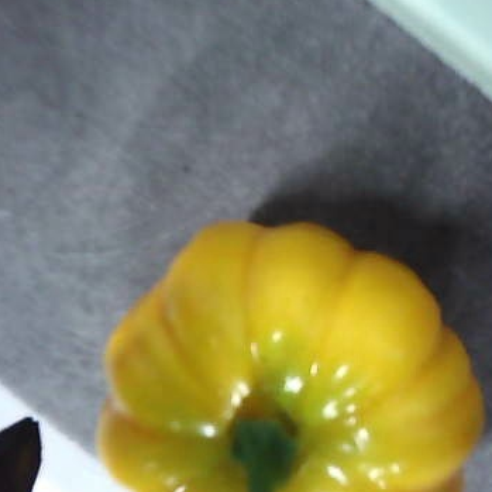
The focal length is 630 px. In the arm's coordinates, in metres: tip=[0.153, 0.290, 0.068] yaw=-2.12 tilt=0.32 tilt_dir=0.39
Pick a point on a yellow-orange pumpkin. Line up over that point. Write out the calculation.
Yellow-orange pumpkin: at (293, 415)
Going straight down, the gripper lands at: (279, 437)
Offset right in the image ≈ 0.004 m
Offset up in the image ≈ 0.006 m
Image right, in the arm's axes = (cos(yaw), sin(yaw)) = (cos(-2.12), sin(-2.12)) = (-0.522, -0.853)
Image up, in the arm's axes = (-sin(yaw), cos(yaw)) = (0.853, -0.522)
Move = offset right × image right + offset up × image up = 0.004 × (-0.522, -0.853) + 0.006 × (0.853, -0.522) = (0.003, -0.007) m
Target = tip + move = (0.153, 0.290) + (0.003, -0.007) = (0.156, 0.283) m
Distance to move = √(0.003² + (-0.007)²) = 0.008 m
Lined up already (within 0.02 m)? 0.008 < 0.02, so yes
